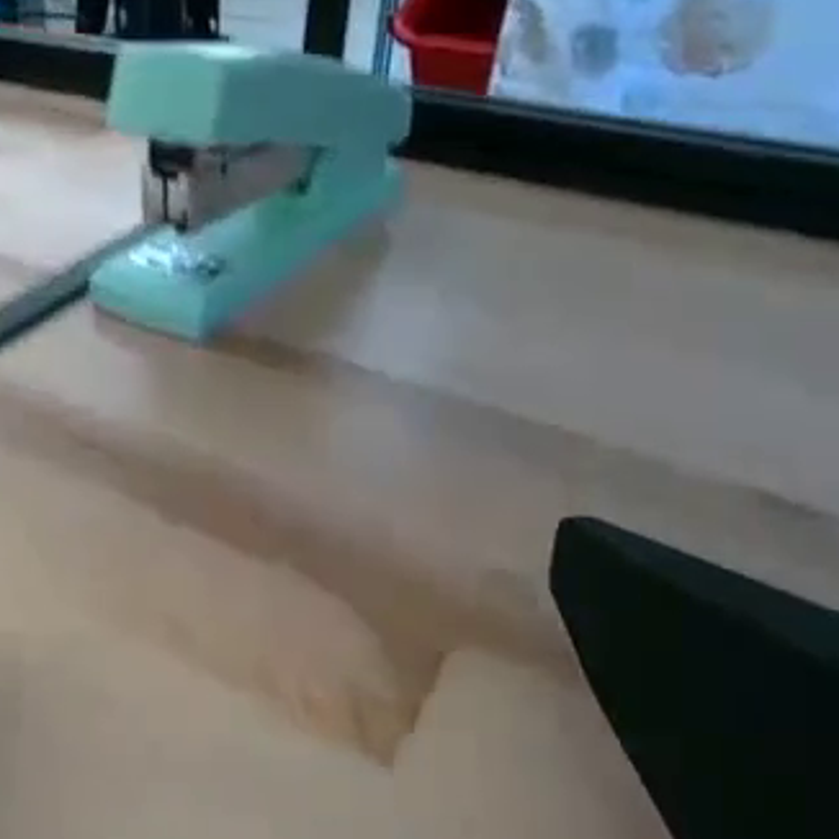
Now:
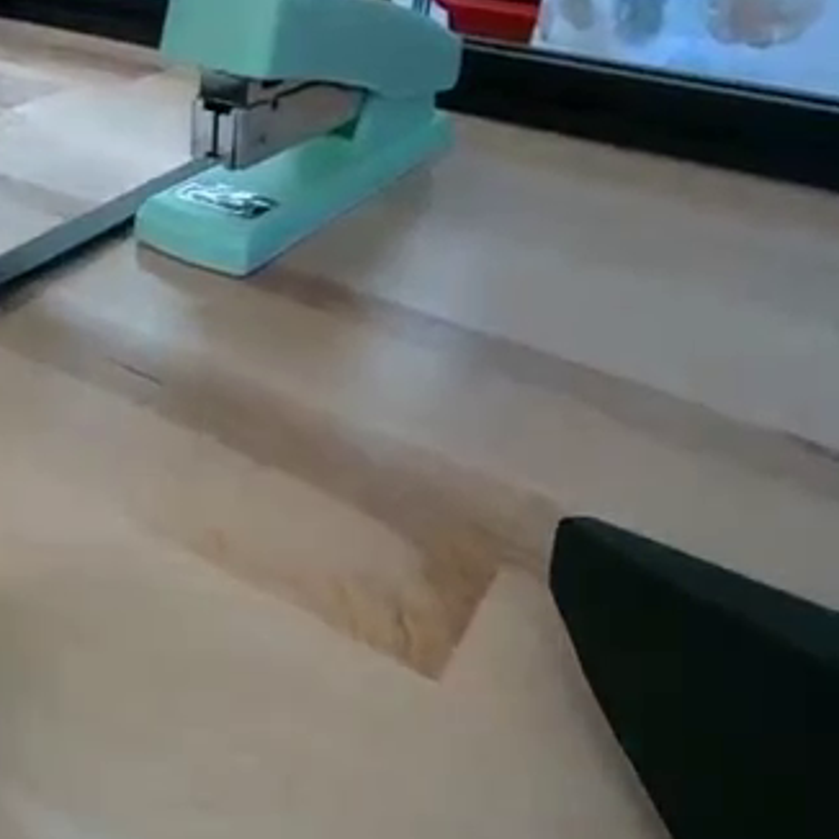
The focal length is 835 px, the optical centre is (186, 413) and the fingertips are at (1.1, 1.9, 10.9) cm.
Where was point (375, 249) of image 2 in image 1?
[332, 307]
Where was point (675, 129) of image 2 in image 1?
[627, 174]
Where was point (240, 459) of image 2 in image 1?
[199, 540]
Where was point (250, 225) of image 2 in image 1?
[206, 287]
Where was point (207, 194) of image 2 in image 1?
[160, 257]
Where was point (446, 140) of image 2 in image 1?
[400, 192]
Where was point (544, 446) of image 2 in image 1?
[503, 513]
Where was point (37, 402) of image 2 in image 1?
out of view
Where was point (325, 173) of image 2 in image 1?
[279, 231]
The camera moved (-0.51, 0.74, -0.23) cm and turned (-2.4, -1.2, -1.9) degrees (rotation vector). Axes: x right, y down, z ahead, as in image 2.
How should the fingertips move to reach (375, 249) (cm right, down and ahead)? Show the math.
Match in image 1: (332, 307)
Lens distortion: small
With the camera's turn undone = (332, 307) rotated by (2.4, 1.2, 1.9) degrees = (355, 276)
Disparity in y = 276 − 249 = 27 px
Pixels from centre = 276 − 413 = -137 px
Depth = (focal length × move down − pixels from centre × move ahead) / disparity = (835 × 0.74 − (-137) × (-0.23)) / 27 = (617.9 − 31.51) / 27 = 586.39 / 27 = 21.7 cm
Right of the camera = (x − centre x) × depth / focal length = (375 − 186) × 21.7 / 835 = 4.9 cm
Down from the camera = (y − centre y) × depth / focal length = (249 − 413) × 21.7 / 835 = -4.3 cm
From the fingertips = (right, down, depth) − fingertips = (4.9, -4.3, 21.7) − (1.1, 1.9, 10.9) = (3.8, -6.2, 10.8) cm
If I closed now, would that point be between the fingertips? no
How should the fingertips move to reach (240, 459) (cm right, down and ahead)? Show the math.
Match in image 1: (199, 540)
Lens distortion: small
With the camera's turn undone = (199, 540) rotated by (2.4, 1.2, 1.9) degrees = (213, 505)
Disparity in y = 505 − 459 = 46 px
Pixels from centre = 505 − 413 = 92 px
Depth = (focal length × move down − pixels from centre × move ahead) / disparity = (835 × 0.74 − 92 × (-0.23)) / 46 = (617.9 − (-21.16)) / 46 = 639.06 / 46 = 13.9 cm
Right of the camera = (x − centre x) × depth / focal length = (240 − 186) × 13.9 / 835 = 0.9 cm
Down from the camera = (y − centre y) × depth / focal length = (459 − 413) × 13.9 / 835 = 0.8 cm
From the fingertips = (right, down, depth) − fingertips = (0.9, 0.8, 13.9) − (1.1, 1.9, 10.9) = (-0.2, -1.1, 3.0) cm
If I closed now, would that point be between the fingertips? no
